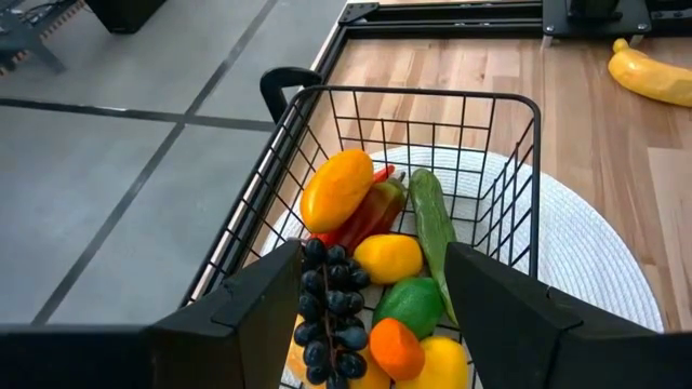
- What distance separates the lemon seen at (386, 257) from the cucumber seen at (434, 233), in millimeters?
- 53 millimeters.
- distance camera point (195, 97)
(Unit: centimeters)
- 212.3 centimeters.
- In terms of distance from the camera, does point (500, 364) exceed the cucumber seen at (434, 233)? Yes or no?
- No.
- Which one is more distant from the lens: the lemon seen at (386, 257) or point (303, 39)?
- Point (303, 39).
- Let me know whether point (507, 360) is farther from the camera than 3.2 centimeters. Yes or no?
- Yes.
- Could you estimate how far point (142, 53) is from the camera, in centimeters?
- 256.1 centimeters.
